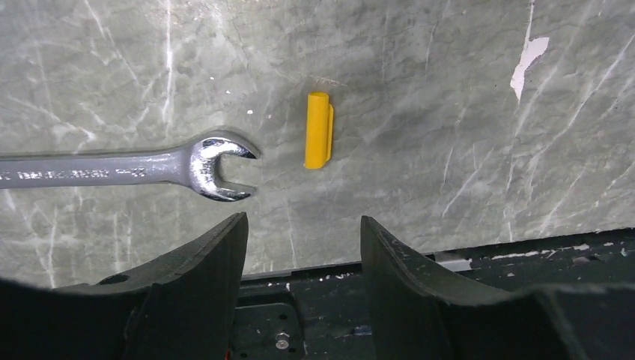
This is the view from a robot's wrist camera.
The distance between the lens and the yellow marker is 17 cm.
In the pointing direction, the distance still to close between the jaws and the steel wrench is 4 cm.
With respect to the fingers, the steel wrench is located on the left.
